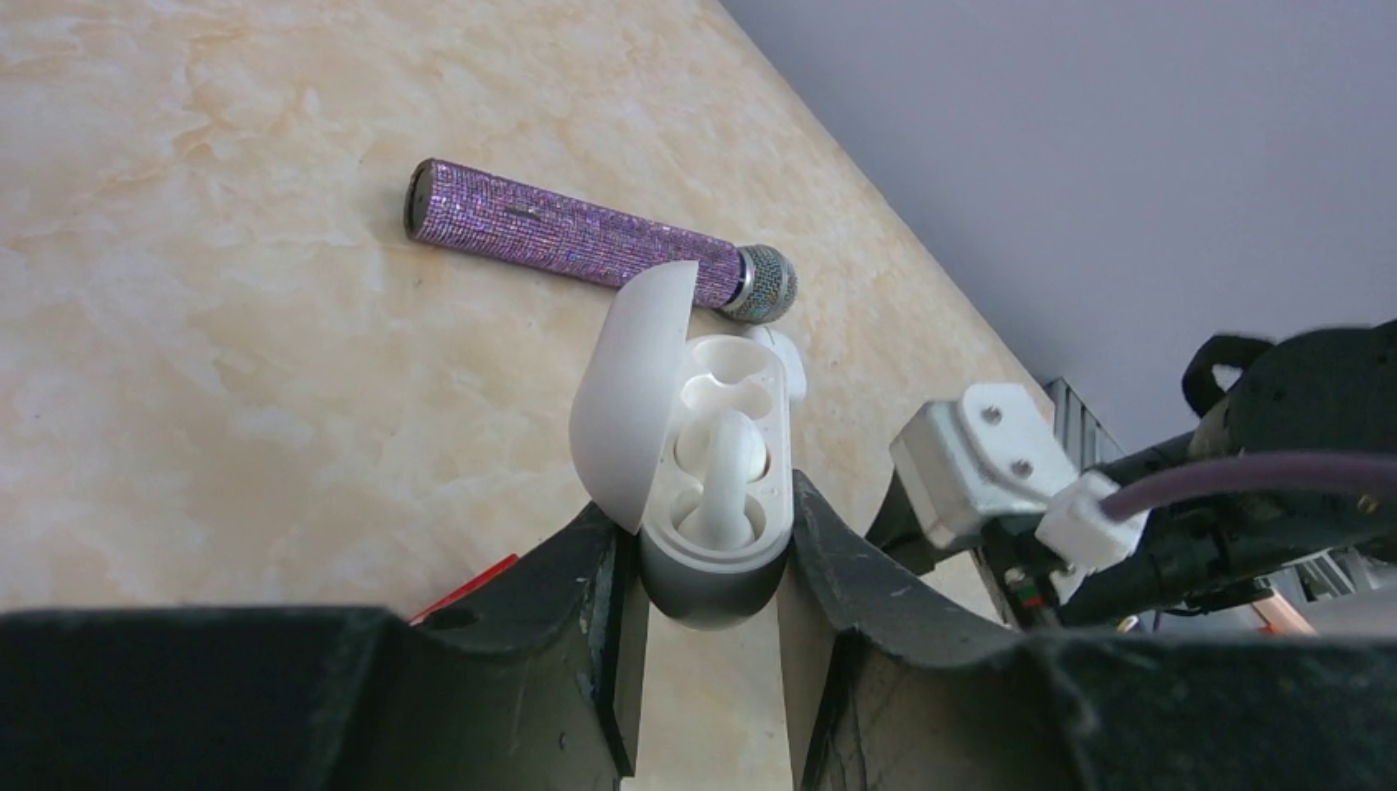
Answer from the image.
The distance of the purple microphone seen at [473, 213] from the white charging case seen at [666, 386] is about 0.25m.
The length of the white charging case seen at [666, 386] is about 0.06m.
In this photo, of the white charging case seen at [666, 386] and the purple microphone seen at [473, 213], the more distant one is the purple microphone.
